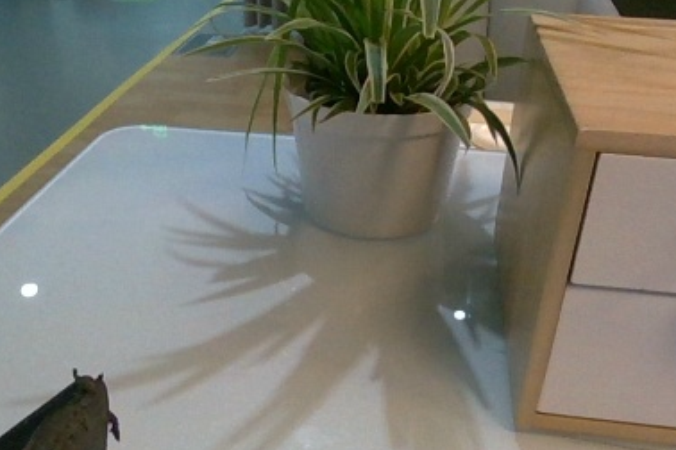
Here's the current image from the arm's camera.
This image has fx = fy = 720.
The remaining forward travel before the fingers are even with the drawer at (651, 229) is 25.6 centimeters.
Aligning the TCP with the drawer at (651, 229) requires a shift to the right.
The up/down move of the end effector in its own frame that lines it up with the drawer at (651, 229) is 10.7 centimeters down.
